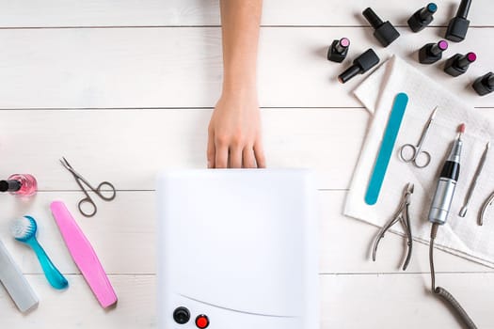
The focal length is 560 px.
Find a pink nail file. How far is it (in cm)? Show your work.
Pixel: (84, 255)
Endpoints: (54, 201), (111, 305)
Apparent size = sqrt((111 - 54)^2 + (305 - 201)^2) = 119 px
Actual size: about 17.7 cm
Distance from the camera = focal length * actual size / apparent size = 560 * 17.7 / 119 = 83.3 cm
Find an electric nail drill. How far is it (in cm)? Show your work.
Pixel: (447, 183)
Endpoints: (436, 223), (463, 124)
Apparent size = sqrt((463 - 436)^2 + (223 - 124)^2) = 103 px
Actual size: about 15.0 cm
Distance from the camera = focal length * actual size / apparent size = 560 * 15.0 / 103 = 81.6 cm
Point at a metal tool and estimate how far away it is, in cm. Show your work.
Pixel: (405, 223)
Endpoints: (403, 270), (409, 183)
Apparent size = sqrt((409 - 403)^2 + (270 - 183)^2) = 87 px
Actual size: about 13.0 cm
Distance from the camera = focal length * actual size / apparent size = 560 * 13.0 / 87 = 83.7 cm
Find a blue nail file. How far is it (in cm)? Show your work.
Pixel: (386, 148)
Endpoints: (369, 204), (404, 93)
Apparent size = sqrt((404 - 369)^2 + (204 - 93)^2) = 116 px
Actual size: about 17.6 cm
Distance from the camera = focal length * actual size / apparent size = 560 * 17.6 / 116 = 85.0 cm
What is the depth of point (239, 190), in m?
0.71
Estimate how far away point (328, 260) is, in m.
0.85
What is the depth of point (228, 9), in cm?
76.9
